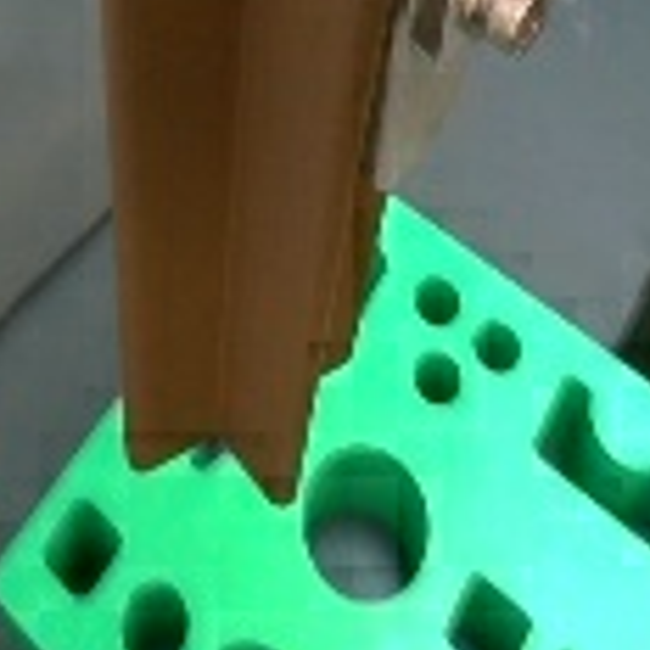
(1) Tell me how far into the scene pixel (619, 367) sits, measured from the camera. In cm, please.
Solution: Approx. 41 centimeters.
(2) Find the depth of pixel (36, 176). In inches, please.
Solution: Approx. 18 inches.
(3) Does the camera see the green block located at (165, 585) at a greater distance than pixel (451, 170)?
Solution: Nope.
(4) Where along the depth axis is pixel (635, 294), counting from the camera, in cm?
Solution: Approx. 49 centimeters.
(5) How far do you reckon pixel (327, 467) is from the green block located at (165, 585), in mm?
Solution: Approx. 80 millimeters.
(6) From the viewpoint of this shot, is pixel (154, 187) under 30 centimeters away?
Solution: Yep.
